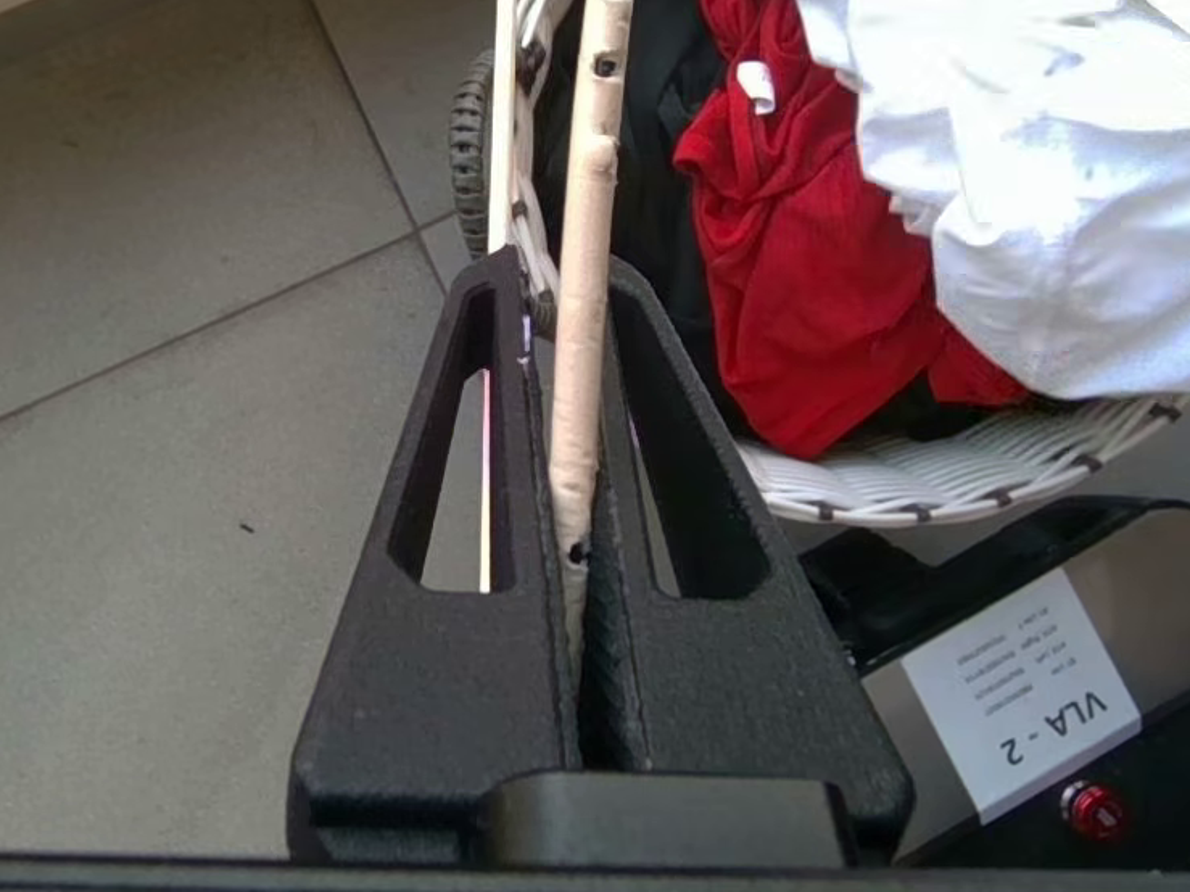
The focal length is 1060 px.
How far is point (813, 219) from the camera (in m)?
0.456
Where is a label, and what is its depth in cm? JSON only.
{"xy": [1029, 701], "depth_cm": 53.6}
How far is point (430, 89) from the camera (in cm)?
78.9
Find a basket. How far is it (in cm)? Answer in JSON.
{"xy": [950, 475], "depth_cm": 49.0}
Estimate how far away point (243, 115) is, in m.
0.777
